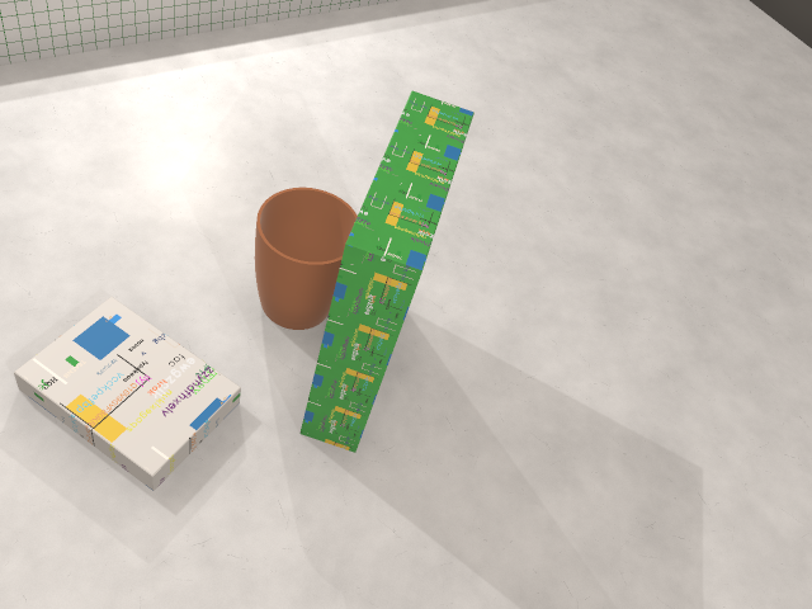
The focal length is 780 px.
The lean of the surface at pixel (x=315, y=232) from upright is 5°.
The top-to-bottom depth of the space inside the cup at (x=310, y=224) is 10.1 cm.
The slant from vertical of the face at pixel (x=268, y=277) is 4°.
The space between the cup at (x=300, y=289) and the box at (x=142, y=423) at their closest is 7.8 cm.
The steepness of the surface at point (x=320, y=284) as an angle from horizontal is 88°.
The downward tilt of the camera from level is 50°.
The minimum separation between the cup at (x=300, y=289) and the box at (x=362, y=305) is 0.5 cm.
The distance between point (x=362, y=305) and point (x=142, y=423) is 21.3 cm.
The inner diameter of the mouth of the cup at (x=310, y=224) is 8.2 cm.
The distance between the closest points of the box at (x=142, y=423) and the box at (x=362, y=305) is 5.6 cm.
